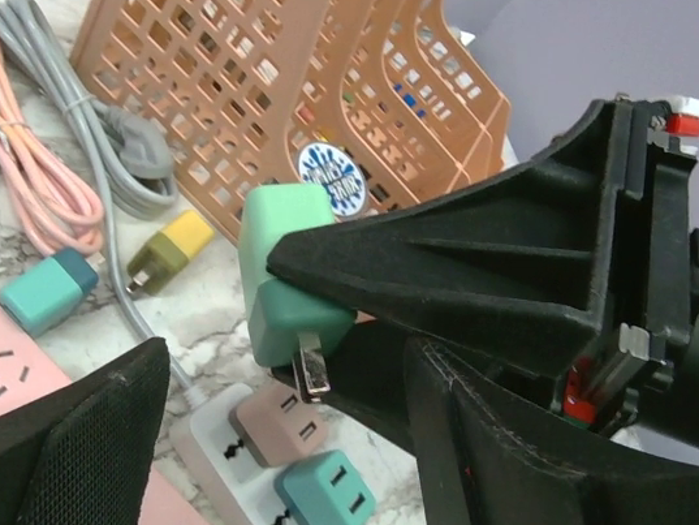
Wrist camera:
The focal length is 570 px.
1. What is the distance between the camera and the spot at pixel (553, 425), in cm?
8.9 cm.
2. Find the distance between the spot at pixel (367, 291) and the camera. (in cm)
14.2 cm.
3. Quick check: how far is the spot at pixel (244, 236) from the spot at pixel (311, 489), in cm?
18.7 cm.
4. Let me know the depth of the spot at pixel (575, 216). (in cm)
16.8 cm.
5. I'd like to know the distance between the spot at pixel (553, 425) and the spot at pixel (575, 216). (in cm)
9.4 cm.
